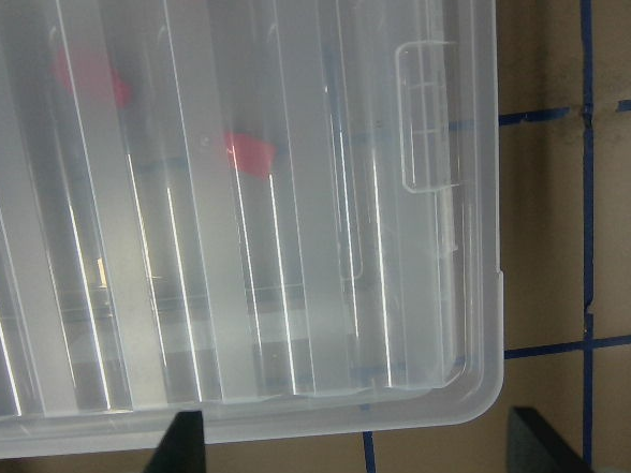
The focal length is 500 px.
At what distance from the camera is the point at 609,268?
1.627 feet

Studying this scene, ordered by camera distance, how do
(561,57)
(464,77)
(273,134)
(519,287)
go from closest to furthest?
(464,77) → (273,134) → (561,57) → (519,287)

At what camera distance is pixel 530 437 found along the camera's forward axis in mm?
128

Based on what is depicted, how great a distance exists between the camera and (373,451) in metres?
0.537

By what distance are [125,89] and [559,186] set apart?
395 mm

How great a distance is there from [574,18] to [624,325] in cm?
30.8

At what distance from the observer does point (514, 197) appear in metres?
0.482

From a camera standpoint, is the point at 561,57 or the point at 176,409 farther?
the point at 561,57

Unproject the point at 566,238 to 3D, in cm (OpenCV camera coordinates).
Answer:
(24.9, 0.2, 49.0)

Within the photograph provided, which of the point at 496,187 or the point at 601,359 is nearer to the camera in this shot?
the point at 496,187

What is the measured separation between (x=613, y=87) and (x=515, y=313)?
0.772 feet

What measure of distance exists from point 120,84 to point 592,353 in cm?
50.9

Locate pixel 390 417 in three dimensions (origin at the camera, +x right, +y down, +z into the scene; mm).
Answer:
(48, 117, 318)

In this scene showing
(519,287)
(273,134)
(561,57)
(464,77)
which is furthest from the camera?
(519,287)

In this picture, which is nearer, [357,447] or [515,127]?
[515,127]

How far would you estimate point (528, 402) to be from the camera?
0.527m

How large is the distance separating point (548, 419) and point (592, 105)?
1.078ft

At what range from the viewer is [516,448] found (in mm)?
138

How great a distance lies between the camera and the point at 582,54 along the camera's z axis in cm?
45.3

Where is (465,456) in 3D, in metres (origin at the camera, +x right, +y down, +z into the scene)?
(0.164, 0.241, 0.540)

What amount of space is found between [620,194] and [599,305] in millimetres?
114

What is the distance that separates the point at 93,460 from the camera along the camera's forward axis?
538 millimetres

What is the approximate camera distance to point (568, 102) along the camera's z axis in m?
0.462
